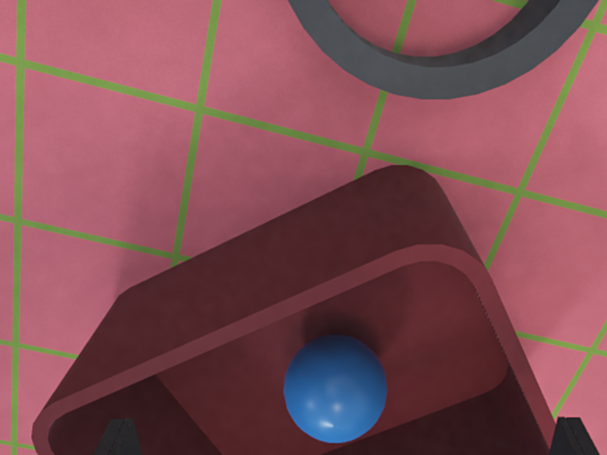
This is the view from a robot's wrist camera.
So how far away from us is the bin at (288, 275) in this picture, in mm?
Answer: 150 millimeters
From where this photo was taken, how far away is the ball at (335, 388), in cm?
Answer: 18.3 centimeters
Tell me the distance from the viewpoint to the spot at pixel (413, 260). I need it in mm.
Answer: 132 millimeters
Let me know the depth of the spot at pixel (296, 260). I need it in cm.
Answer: 15.6 centimeters
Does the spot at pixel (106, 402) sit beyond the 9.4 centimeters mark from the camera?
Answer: Yes
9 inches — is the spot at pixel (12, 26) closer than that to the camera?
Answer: Yes
